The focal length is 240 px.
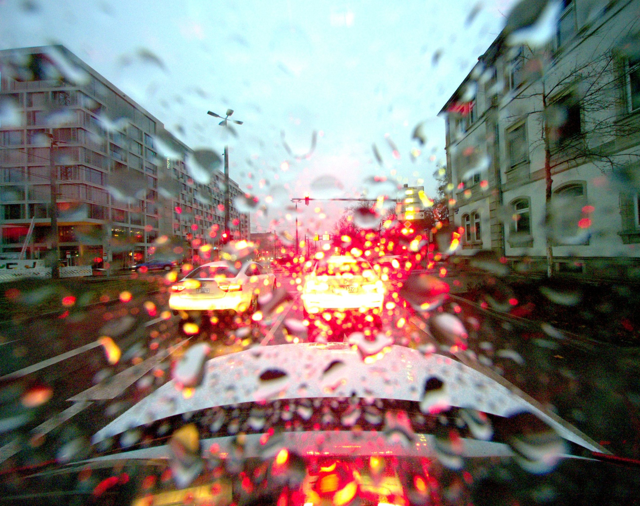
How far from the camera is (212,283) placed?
5243 millimetres

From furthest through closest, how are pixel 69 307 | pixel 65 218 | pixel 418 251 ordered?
pixel 418 251, pixel 65 218, pixel 69 307

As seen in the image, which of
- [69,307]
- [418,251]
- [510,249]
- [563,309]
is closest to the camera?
[563,309]

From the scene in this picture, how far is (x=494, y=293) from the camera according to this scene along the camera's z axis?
6.56 meters

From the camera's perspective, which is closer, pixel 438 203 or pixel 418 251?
pixel 438 203

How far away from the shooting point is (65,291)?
1225cm

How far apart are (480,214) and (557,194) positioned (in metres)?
4.65

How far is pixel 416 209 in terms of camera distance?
52.8ft

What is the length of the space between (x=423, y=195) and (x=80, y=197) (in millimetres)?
53611

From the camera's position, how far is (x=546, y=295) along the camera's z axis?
5366 millimetres

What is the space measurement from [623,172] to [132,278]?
87.9 ft

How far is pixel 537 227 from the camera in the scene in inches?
434

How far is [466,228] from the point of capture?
16.7 metres

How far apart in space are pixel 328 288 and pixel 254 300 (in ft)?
7.42

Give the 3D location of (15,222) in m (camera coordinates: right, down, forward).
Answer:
(-51.51, -4.79, 39.98)

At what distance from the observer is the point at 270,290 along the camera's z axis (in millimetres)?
7757

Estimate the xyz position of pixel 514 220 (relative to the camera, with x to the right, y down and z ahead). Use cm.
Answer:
(991, -158, 1247)

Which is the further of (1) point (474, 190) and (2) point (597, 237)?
(1) point (474, 190)

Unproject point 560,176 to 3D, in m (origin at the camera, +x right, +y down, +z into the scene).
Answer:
(9.70, -3.04, 9.83)

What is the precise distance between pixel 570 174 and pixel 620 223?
2562 millimetres

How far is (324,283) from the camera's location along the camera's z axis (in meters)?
4.96

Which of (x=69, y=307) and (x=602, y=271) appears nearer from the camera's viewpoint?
(x=69, y=307)

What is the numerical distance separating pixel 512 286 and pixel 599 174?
6387 millimetres
